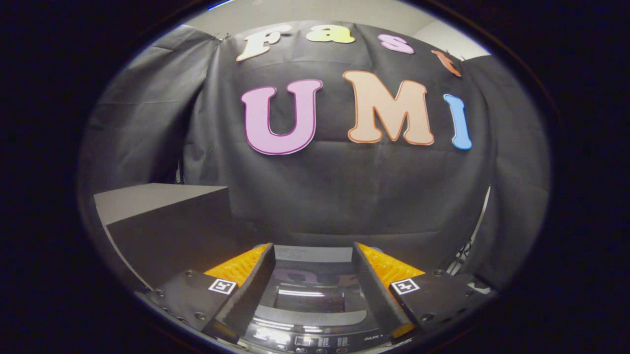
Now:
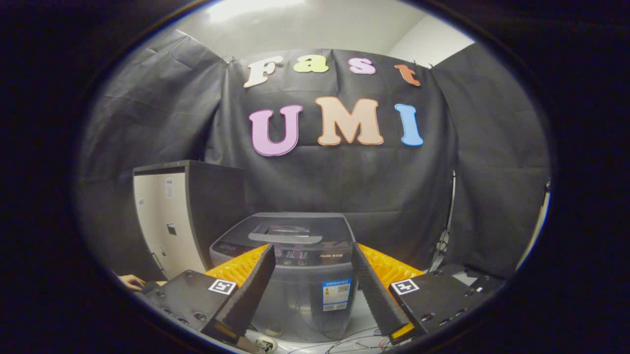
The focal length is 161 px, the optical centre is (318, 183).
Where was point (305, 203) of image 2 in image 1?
[324, 223]
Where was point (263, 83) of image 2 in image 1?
[263, 53]
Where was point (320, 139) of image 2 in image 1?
[351, 133]
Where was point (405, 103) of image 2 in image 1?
[453, 94]
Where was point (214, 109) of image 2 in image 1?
[196, 91]
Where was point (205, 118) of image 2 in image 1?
[183, 104]
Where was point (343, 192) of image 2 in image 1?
[377, 211]
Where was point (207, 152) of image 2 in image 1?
[187, 150]
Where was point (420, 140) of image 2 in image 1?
[469, 143]
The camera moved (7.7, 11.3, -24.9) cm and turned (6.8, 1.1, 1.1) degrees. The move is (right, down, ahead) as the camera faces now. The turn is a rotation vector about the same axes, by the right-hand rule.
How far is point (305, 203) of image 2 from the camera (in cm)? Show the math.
Same point in image 1: (324, 223)
Lens distortion: too large to triangulate
Depth ≈ 76.9 cm
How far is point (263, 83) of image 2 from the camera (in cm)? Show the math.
Same point in image 1: (263, 53)
Lens distortion: too large to triangulate
Depth ≈ 74.4 cm
